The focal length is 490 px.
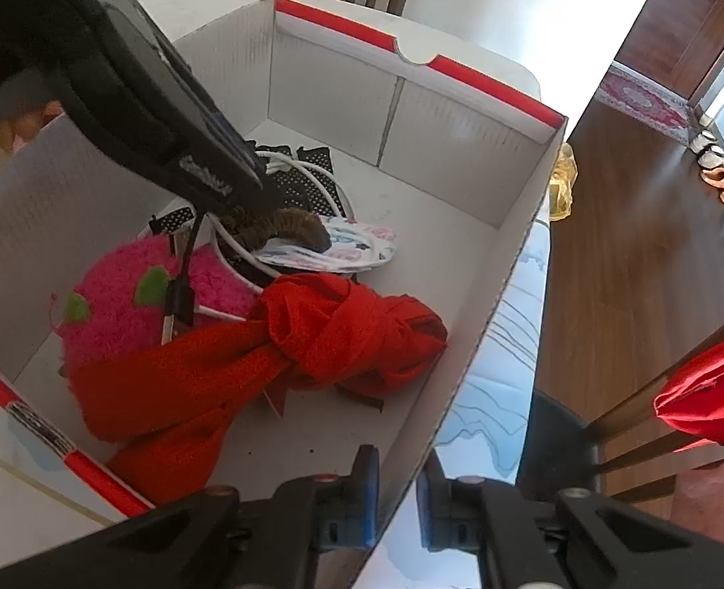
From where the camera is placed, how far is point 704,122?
2.23 m

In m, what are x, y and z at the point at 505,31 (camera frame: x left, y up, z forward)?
(-0.357, 0.699, 1.107)

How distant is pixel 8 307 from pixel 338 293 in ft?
0.56

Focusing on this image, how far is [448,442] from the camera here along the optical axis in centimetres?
24.9

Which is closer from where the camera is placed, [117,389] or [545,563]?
[545,563]

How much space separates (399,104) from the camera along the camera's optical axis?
0.30 metres

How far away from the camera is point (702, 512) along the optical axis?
0.35 metres

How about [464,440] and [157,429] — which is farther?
[464,440]

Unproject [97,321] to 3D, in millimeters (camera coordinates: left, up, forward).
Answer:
(108, -9, 179)

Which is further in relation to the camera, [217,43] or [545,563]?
[217,43]

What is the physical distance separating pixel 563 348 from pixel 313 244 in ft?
3.71

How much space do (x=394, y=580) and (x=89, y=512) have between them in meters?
0.15

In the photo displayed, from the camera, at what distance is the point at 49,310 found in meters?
0.23

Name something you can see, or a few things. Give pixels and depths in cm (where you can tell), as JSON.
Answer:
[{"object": "box", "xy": [476, 302]}, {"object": "pink plush", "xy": [129, 289], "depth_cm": 18.4}, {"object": "black cable", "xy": [180, 289]}]

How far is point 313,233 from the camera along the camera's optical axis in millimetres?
259

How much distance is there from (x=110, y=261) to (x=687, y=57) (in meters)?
3.22

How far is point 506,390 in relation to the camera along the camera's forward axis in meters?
0.27

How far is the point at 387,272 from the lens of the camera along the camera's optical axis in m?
0.30
